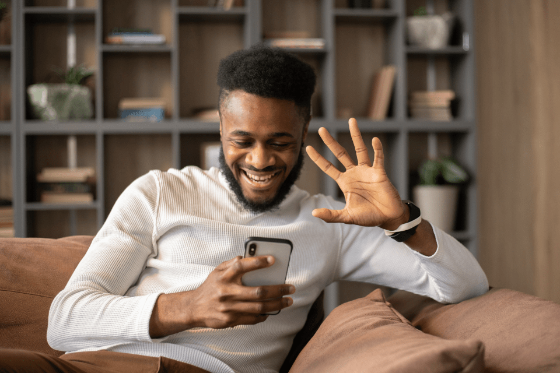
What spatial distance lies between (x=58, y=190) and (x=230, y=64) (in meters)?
1.82

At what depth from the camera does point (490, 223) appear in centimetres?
251

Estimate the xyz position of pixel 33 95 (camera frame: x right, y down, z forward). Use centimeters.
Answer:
(-139, -51, 246)

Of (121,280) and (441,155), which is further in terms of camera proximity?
(441,155)

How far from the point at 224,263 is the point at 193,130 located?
1.80 m

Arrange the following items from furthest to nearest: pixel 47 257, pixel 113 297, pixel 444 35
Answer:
pixel 444 35
pixel 47 257
pixel 113 297

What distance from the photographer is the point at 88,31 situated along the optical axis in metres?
2.77

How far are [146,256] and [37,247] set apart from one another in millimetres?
305

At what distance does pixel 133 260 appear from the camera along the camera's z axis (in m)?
1.02

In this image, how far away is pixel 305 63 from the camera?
124cm

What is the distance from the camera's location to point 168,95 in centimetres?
286

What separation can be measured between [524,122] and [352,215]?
5.16 feet

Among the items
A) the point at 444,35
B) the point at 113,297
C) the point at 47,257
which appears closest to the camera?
the point at 113,297

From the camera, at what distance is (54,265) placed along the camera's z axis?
1103 millimetres

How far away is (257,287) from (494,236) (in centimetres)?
207

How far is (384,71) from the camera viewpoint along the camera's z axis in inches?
108

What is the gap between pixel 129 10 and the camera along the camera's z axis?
109 inches

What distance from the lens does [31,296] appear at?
3.43 ft

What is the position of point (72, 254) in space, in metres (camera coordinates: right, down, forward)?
(-0.55, 0.18, 1.14)

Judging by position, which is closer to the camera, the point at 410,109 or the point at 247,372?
the point at 247,372

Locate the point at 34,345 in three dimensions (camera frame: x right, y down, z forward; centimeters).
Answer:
(-58, 38, 102)

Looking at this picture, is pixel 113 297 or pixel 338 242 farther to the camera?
pixel 338 242

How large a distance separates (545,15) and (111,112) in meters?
2.44
